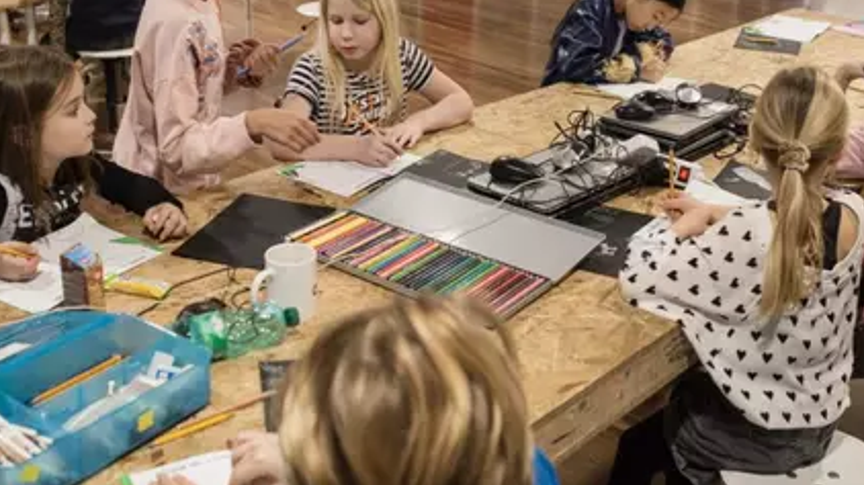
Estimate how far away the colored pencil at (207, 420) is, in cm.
149.4
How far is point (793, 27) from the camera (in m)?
3.916
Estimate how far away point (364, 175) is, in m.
2.395
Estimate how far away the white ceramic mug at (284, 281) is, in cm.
176.1
